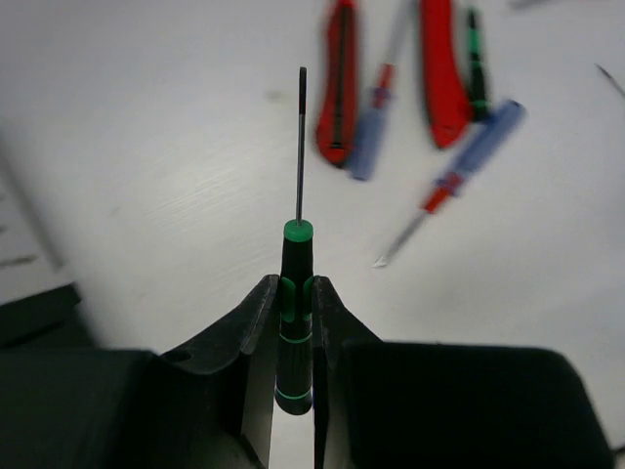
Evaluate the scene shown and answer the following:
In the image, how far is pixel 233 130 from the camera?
14.42 inches

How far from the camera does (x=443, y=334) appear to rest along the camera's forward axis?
1.185 ft

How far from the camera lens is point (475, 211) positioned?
35.1 centimetres

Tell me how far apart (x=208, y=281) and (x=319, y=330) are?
30.5cm

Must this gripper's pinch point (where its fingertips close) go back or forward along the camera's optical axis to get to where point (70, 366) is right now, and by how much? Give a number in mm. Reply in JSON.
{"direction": "back", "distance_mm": 116}

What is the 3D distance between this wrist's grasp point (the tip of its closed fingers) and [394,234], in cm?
22.8

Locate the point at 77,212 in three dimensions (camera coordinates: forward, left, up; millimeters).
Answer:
(385, 235, 28)

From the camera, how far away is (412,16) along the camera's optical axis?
0.345m

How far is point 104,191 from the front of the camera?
1.253 feet

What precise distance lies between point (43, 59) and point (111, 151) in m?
0.117

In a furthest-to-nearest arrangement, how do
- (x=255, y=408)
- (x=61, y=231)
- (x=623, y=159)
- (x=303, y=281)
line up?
1. (x=61, y=231)
2. (x=623, y=159)
3. (x=303, y=281)
4. (x=255, y=408)

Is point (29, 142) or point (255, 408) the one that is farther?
point (29, 142)

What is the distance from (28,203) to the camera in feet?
1.190

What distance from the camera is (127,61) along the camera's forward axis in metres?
0.371

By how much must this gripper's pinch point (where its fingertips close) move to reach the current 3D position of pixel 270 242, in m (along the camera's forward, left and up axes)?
(0.221, 0.031, 0.014)

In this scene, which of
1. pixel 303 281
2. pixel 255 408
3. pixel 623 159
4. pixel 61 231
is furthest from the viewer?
pixel 61 231

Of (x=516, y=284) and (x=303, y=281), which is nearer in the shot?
(x=303, y=281)

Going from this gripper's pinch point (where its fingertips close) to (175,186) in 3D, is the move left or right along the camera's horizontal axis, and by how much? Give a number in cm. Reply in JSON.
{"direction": "left", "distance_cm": 12.5}

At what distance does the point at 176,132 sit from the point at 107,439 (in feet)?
1.245

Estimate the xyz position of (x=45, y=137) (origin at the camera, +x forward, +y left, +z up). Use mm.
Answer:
(384, 268, 105)

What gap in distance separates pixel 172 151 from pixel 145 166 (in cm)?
3.2

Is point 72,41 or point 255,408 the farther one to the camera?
point 72,41

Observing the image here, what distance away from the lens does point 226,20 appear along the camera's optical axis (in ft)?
1.181

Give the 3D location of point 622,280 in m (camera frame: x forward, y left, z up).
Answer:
(0.343, -0.286, -0.037)

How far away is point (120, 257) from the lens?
38.5 cm

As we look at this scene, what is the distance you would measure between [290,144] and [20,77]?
0.935 ft

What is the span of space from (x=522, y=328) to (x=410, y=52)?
277 millimetres
